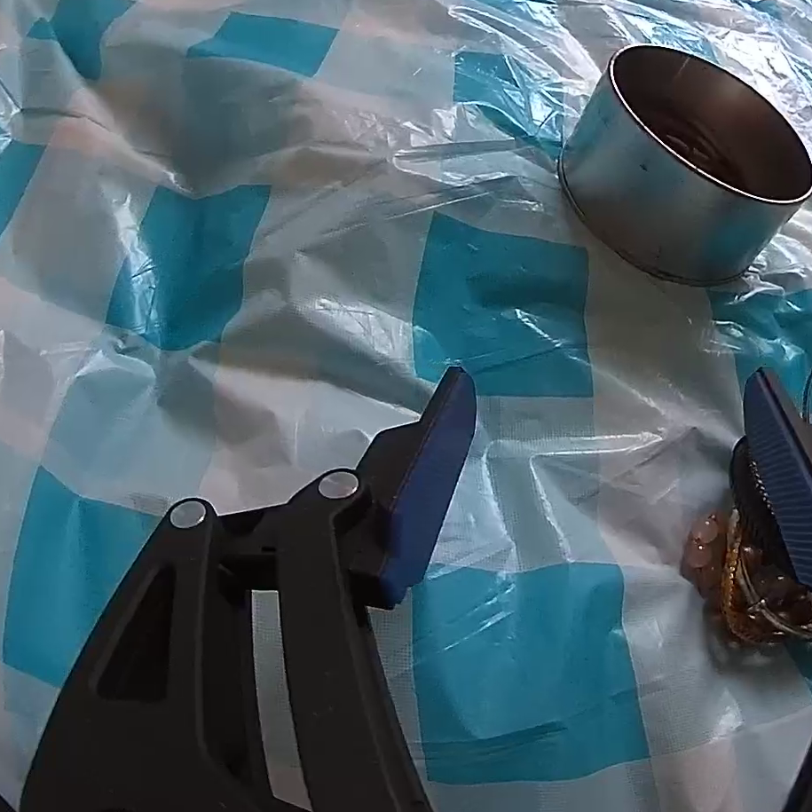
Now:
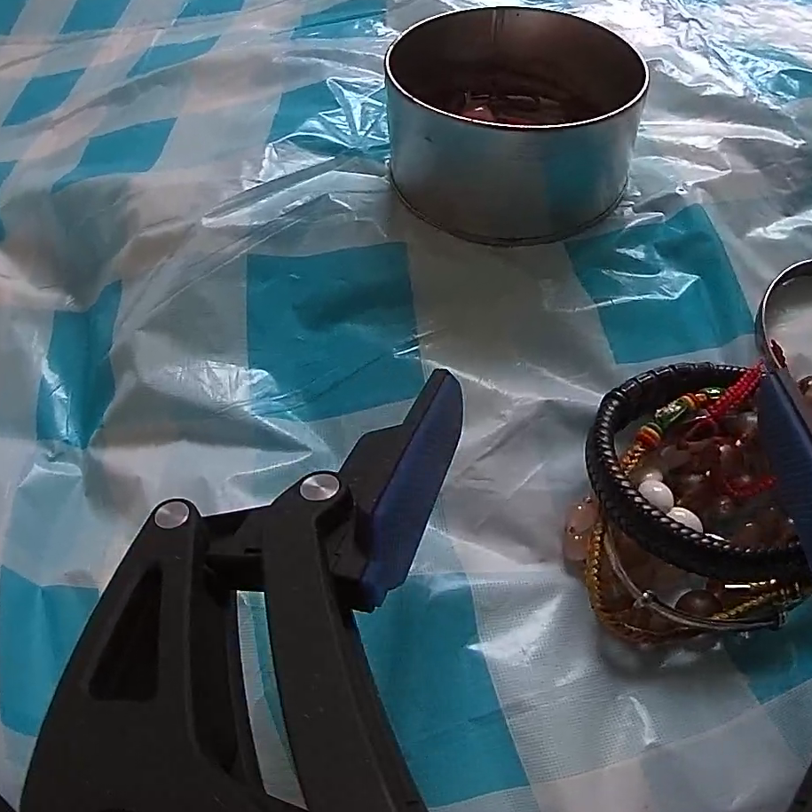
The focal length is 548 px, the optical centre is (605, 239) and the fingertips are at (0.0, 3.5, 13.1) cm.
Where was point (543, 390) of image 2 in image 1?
[688, 416]
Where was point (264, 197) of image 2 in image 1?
[450, 156]
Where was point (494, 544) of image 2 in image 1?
[631, 542]
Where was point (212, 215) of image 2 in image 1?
[403, 157]
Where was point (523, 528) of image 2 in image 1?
[658, 532]
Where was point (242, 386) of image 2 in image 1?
[404, 342]
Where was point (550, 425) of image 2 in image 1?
[690, 448]
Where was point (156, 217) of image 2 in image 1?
[334, 136]
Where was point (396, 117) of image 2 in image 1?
[598, 127]
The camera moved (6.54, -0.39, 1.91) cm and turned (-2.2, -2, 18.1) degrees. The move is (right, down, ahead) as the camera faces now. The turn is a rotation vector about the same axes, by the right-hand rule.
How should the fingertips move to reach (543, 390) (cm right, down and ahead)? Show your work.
In image 1: (688, 416)
Lens distortion: small
With the camera's turn undone = (688, 416) rotated by (2.2, 2, -18.1) degrees = (754, 357)
Parallax in x = 754 − 543 = 211 px
Pixels from centre = 754 − 605 = 149 px
Depth = (focal length × move right − pixels from centre × move ahead) / parallax = (548 × 6.54 − 149 × 1.91) / 211 = (3583.92 − 284.59) / 211 = 3299.33 / 211 = 15.6 cm
Right of the camera = (x − centre x) × depth / focal length = (543 − 605) × 15.6 / 548 = -1.8 cm
Down from the camera = (y − centre y) × depth / focal length = (390 − 239) × 15.6 / 548 = 4.3 cm
From the fingertips = (right, down, depth) − fingertips = (-1.8, 4.3, 15.6) − (0.0, 3.5, 13.1) = (-1.8, 0.8, 2.5) cm
Between the fingers? no
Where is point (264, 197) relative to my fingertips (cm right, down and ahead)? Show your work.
In image 1: (450, 156)
Lens distortion: too large to triangulate
Estimated depth ≈ 16.5 cm
Right of the camera ≈ -12.0 cm
Down from the camera ≈ -1.5 cm
From the fingertips = (right, down, depth) − fingertips = (-12.0, -1.5, 16.5) − (0.0, 3.5, 13.1) = (-12.0, -5.0, 3.4) cm
Between the fingers? no
